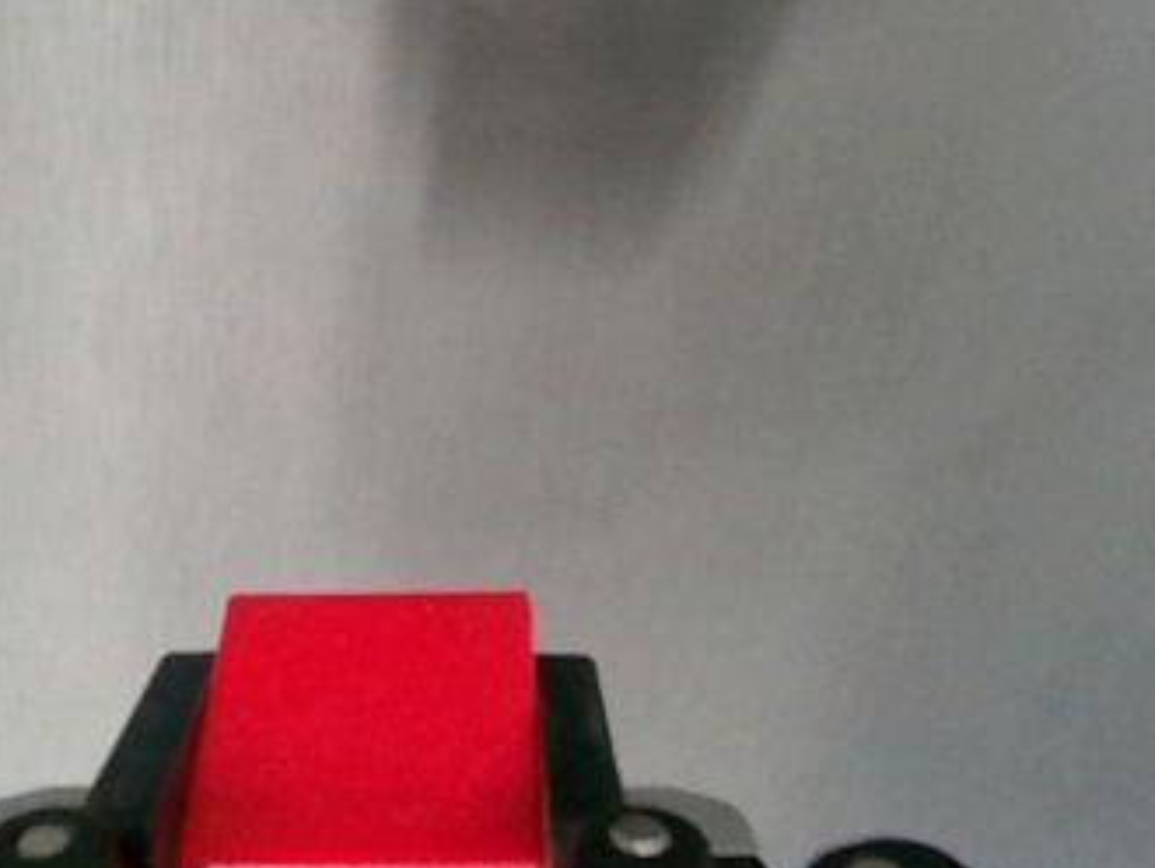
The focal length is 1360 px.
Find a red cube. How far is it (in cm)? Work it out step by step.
Position in the image: (355, 782)
Edges: (180, 822), (551, 822)
Span in the image = 551 - 180 = 371 px
Actual span: about 3.5 cm
Distance = focal length * actual span / span in the image = 1360 * 3.5 / 371 = 12.8 cm
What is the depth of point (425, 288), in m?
0.218
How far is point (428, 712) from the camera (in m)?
0.138
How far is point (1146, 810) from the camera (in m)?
0.294
